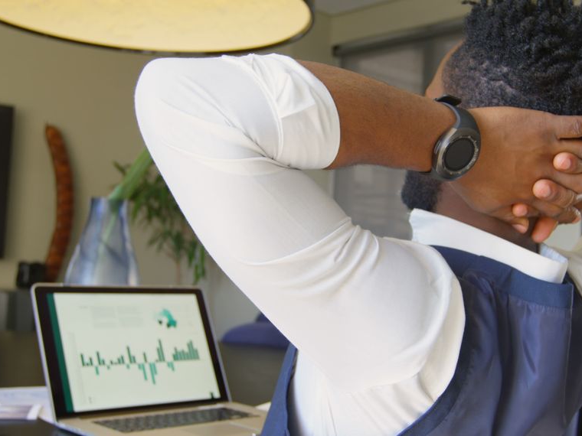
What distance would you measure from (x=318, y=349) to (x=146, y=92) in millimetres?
239

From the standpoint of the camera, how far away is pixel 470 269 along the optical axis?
73cm

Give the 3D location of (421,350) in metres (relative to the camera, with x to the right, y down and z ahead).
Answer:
(0.10, 0.11, 0.59)

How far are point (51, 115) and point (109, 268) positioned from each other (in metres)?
3.55

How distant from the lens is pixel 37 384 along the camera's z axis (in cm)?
138

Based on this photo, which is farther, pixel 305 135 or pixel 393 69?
pixel 393 69

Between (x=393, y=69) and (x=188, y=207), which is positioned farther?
(x=393, y=69)

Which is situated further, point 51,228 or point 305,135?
point 51,228

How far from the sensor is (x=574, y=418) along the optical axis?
36.3 inches

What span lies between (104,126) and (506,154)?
4.78m

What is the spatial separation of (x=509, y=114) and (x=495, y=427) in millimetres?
301

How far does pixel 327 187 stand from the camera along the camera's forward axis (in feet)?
19.8

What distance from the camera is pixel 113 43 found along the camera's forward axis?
64.4 inches

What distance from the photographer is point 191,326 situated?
1317 millimetres

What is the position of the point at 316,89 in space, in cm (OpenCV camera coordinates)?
(2, -10, 55)

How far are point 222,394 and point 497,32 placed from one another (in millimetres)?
770

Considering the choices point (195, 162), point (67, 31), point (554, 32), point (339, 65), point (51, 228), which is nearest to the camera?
point (195, 162)

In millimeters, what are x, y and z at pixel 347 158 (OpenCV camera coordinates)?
(44, -46, 577)

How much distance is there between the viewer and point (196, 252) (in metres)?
5.31

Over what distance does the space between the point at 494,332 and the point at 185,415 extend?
23.3 inches

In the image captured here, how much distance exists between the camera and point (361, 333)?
0.57m

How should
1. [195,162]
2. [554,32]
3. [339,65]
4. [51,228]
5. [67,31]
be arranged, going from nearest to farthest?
1. [195,162]
2. [554,32]
3. [67,31]
4. [51,228]
5. [339,65]

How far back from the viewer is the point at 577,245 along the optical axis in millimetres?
1135
